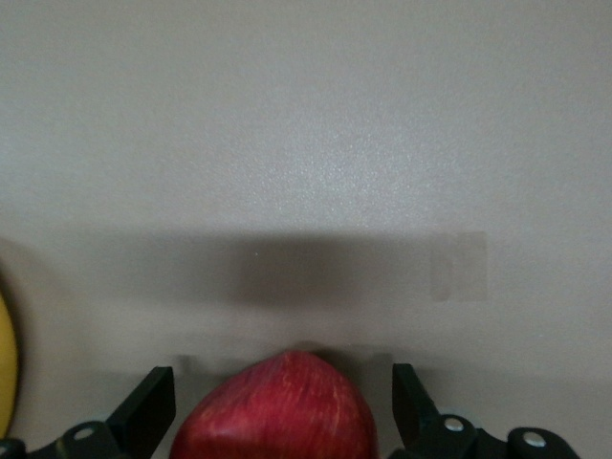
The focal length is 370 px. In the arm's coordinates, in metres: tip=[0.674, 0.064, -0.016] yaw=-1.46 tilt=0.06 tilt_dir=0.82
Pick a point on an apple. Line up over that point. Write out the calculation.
Apple: at (290, 406)
Going straight down, the gripper lands at: (285, 373)
Offset right in the image ≈ 0.006 m
Offset up in the image ≈ 0.009 m (measured parallel to the ground, though from here the point appears below the landing spot)
Image right, in the arm's axes = (cos(yaw), sin(yaw)) = (cos(-1.46), sin(-1.46)) = (0.111, -0.994)
Image up, in the arm's axes = (-sin(yaw), cos(yaw)) = (0.994, 0.111)
Move = offset right * image right + offset up * image up = 0.006 * (0.111, -0.994) + 0.009 * (0.994, 0.111) = (0.010, -0.005) m
Goal = tip + move = (0.674, 0.064) + (0.010, -0.005) = (0.684, 0.059) m
Length of the move = sqrt(0.010^2 + (-0.005)^2) = 0.011 m
Lined up to begin with (within 0.02 m)? 0.011 < 0.02, so yes
